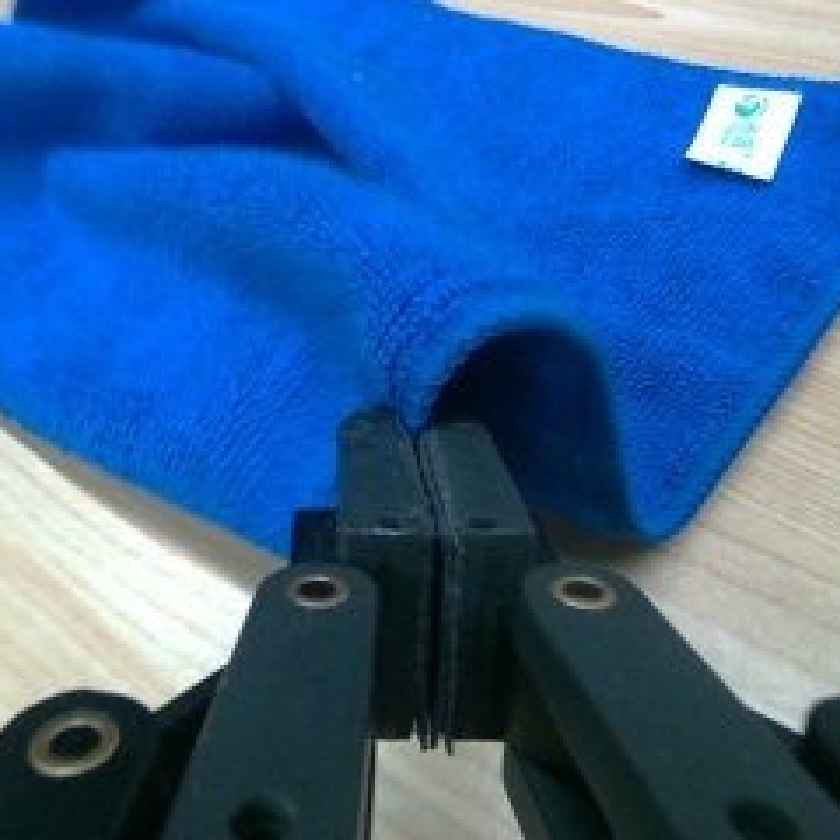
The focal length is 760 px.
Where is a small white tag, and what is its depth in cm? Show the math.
Position in the image: (736, 145)
Edges: (704, 112), (784, 139)
Span in pixels = √((784 − 704)² + (139 − 112)²) = 84 px
Real span ≈ 2.1 cm
Depth = focal length × real span ÷ span in pixels = 760 × 2.1 ÷ 84 = 19.0 cm
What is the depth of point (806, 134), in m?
0.184
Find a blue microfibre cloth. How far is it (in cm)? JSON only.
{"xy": [222, 222], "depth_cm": 16.2}
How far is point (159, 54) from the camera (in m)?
0.212
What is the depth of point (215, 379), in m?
0.154
